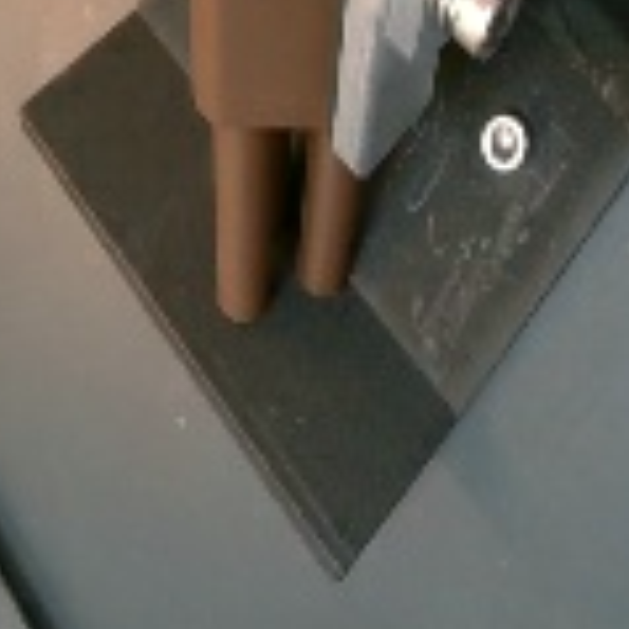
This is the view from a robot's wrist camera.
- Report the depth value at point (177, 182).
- The depth is 20.8 cm.
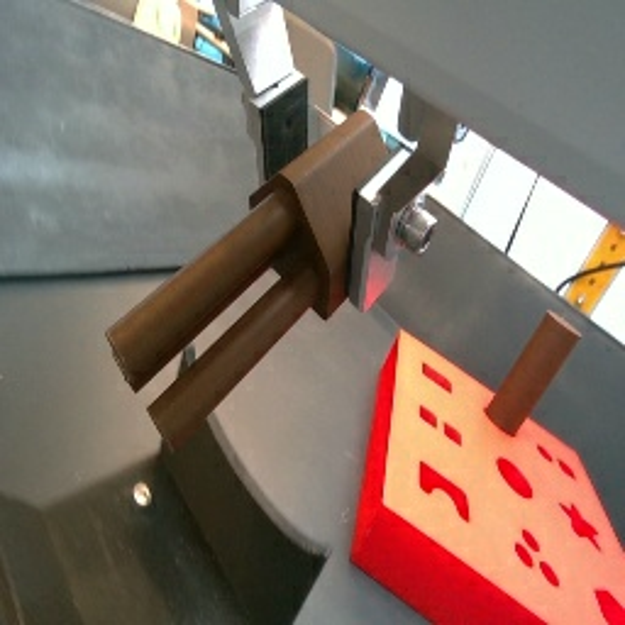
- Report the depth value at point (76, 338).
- The depth is 29.7 cm.
